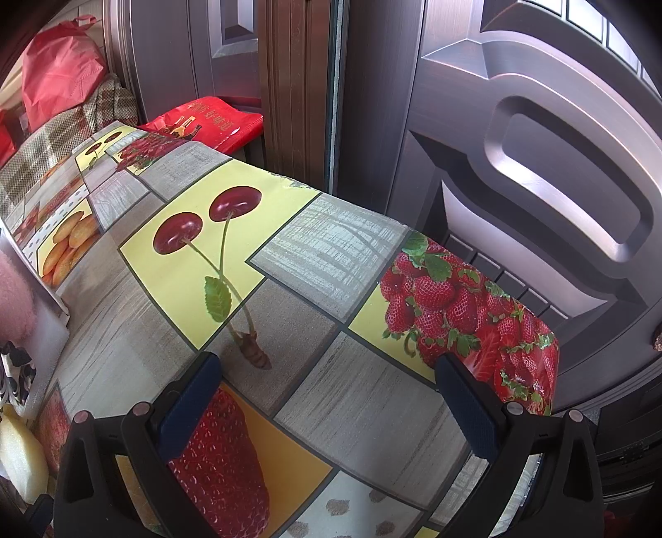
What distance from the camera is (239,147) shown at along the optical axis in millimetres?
468

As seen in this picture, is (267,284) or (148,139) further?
(148,139)

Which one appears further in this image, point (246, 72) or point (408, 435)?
point (246, 72)

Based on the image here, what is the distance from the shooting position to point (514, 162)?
24.0cm

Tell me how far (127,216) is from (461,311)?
0.254m

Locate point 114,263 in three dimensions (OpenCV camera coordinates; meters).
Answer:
(-0.156, -0.012, 0.138)

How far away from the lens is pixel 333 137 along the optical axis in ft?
0.912

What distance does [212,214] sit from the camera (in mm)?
161

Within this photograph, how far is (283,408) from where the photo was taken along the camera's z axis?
9.8 centimetres

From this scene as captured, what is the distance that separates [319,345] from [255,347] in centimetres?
3.0

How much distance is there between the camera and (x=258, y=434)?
0.301ft

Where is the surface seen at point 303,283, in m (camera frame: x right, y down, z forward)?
(-0.012, 0.001, 0.130)

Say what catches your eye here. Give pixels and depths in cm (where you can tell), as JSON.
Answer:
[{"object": "tablecloth", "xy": [364, 406], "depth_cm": 9.9}, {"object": "sponge", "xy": [18, 459]}, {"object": "red bag", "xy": [206, 123], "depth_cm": 47.6}]

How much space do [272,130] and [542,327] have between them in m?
0.375

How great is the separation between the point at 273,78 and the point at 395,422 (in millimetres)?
359

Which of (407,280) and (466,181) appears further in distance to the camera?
(466,181)

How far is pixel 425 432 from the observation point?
9.1 cm

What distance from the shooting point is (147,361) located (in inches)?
4.07
